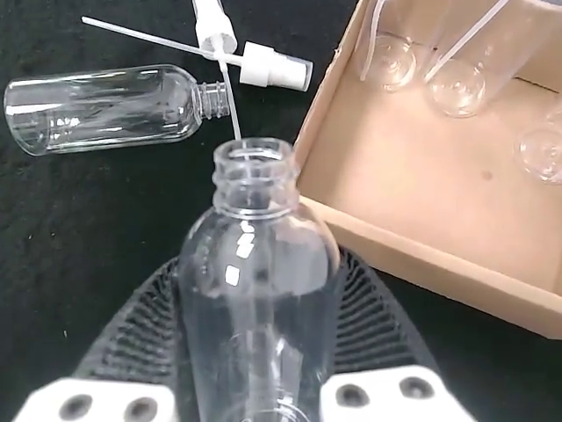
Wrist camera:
**checking depth order, the spot at column 447, row 182 or the spot at column 142, row 342 nearer the camera?**
the spot at column 142, row 342

**Given the spot at column 320, row 309 and the spot at column 460, row 69, return the one farther from the camera.**
the spot at column 460, row 69

**Distance from camera to the spot at column 469, row 332: does it exceed 10cm?**
yes

**What depth does the camera see the spot at column 302, row 104 at?**
24.1cm

**How far is the spot at column 142, row 342 located from the spot at column 469, row 332?**
17.5cm

**How far from the camera would you say the spot at column 142, row 85 is?**
20.7cm

**If you stretched a string from the spot at column 142, row 85 straight to the spot at column 460, row 69, how long would it be?**
18.6cm

